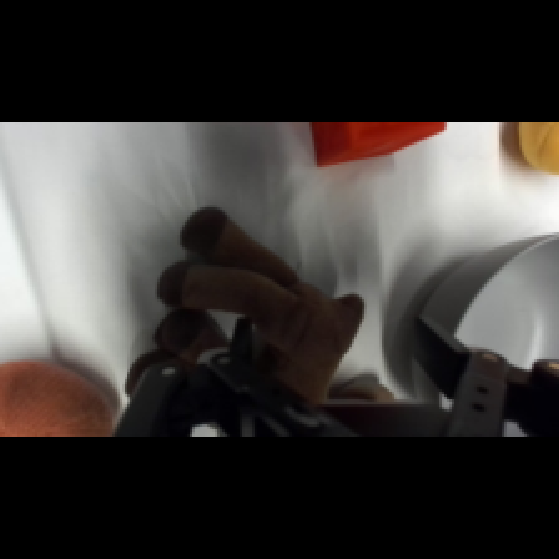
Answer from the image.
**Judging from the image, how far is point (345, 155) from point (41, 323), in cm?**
21.2

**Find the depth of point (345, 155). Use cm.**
18.0

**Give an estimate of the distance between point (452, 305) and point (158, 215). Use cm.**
19.0

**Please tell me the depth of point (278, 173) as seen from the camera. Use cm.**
19.9

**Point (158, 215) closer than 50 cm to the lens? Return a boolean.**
True

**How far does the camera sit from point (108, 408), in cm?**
19.1

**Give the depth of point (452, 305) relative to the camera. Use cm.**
18.3

